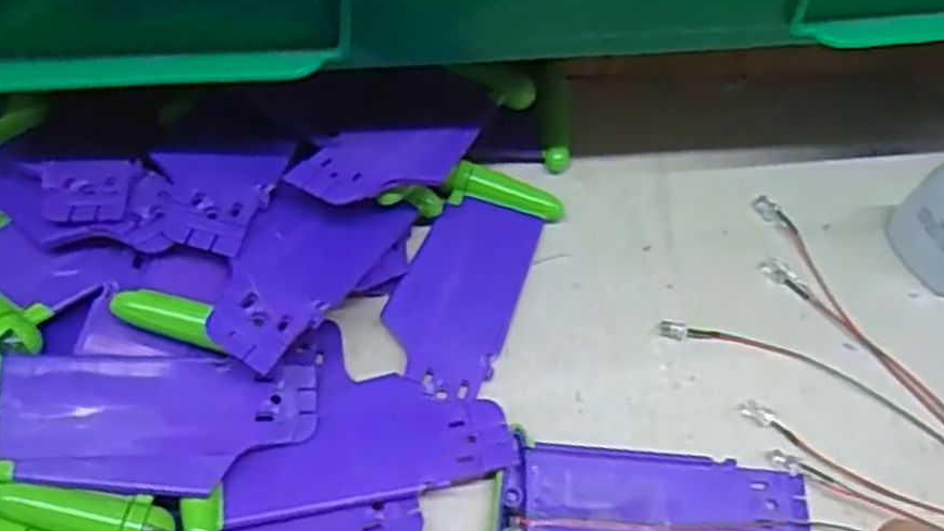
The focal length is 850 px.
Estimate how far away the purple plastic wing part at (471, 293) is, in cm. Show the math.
Edges: (465, 160), (465, 397)
True size ≈ 7.6 cm
Size in the image = 397 - 160 = 237 px
Depth = focal length × true size / size in the image = 850 × 7.6 / 237 = 27.3 cm
